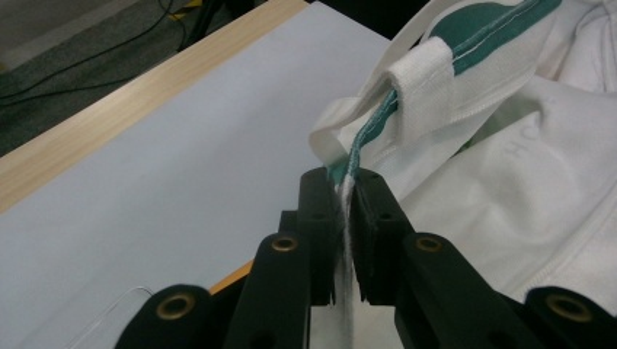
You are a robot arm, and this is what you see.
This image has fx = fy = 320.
I want to know how far pixel 219,227 is from the camera. (Unit: cm) A rough figure will do. Number only.
32
quick check: pixel 271,163 or pixel 98,256 closer to cam?
pixel 98,256
Pixel 578,79 is how far from the camera? (Unit: cm) A rough figure will do. Number only.
31
Compute the norm of the vector from pixel 271,163 to pixel 136,44. (Unit: cm) A rough figure will do. Number only.
132
Roughly how far is pixel 170,149 from pixel 578,79 in the actual scene? (Unit: cm) A rough figure will do. Number only.
43
